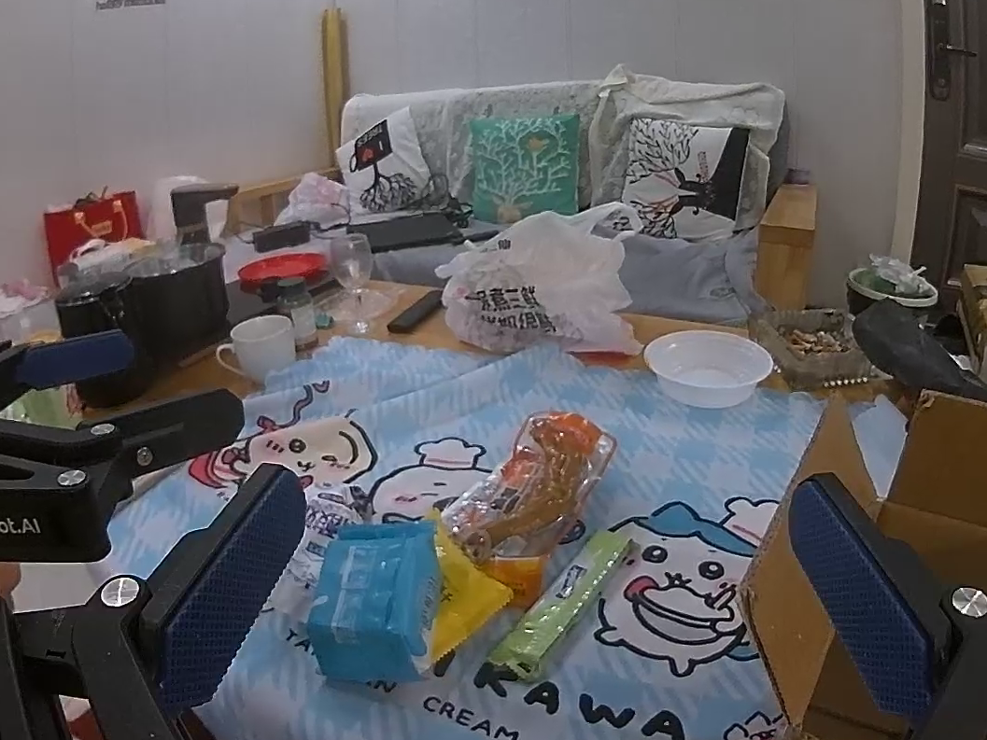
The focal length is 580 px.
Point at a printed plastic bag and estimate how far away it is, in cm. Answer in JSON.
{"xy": [546, 277], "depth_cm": 63.8}
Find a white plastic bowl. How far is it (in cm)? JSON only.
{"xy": [712, 370], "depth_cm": 62.8}
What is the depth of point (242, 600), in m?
0.082
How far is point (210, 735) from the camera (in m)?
0.218
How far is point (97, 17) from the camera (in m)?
1.291
